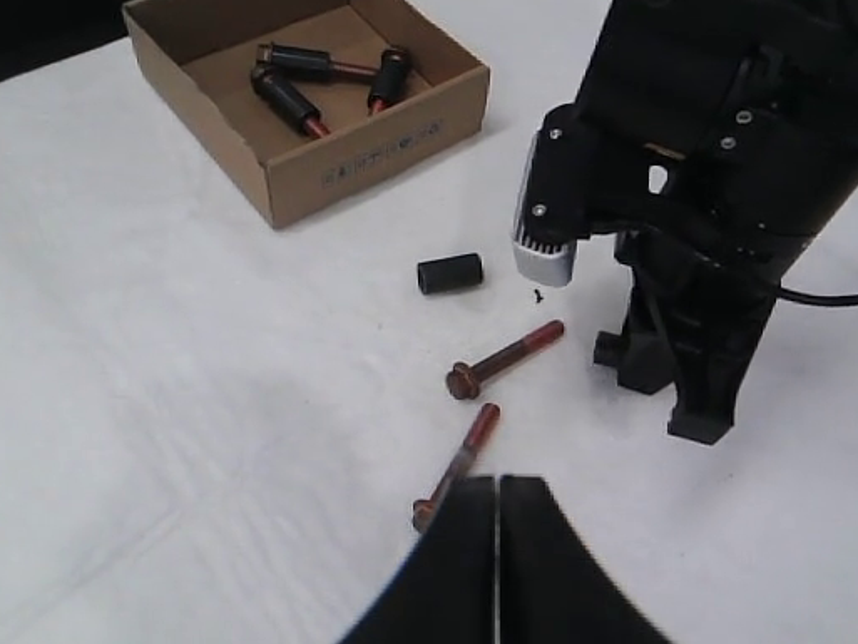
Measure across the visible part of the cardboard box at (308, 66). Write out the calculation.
Real size ≈ 15.5 cm
Edge pixels: (186, 124), (422, 13)
Size in pixels = √((422 − 186)² + (124 − 13)²) = 261 px
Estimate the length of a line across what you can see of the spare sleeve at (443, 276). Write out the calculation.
Real size ≈ 3.4 cm
Edge pixels: (419, 281), (481, 269)
Size in pixels = √((481 − 419)² + (281 − 269)²) = 63 px
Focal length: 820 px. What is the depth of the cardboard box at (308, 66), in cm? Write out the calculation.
Depth = focal length × real size / size in pixels = 820 × 15.5 / 261 = 48.7 cm
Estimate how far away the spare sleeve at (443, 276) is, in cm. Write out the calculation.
Depth = focal length × real size / size in pixels = 820 × 3.4 / 63 = 44.3 cm
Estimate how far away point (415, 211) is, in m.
0.474
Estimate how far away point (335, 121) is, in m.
0.501
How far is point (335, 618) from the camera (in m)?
0.350
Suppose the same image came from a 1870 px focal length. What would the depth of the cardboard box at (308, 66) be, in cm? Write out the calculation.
Depth = focal length × real size / size in pixels = 1870 × 15.5 / 261 = 111.1 cm
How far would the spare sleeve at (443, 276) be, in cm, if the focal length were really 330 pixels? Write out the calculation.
Depth = focal length × real size / size in pixels = 330 × 3.4 / 63 = 17.8 cm
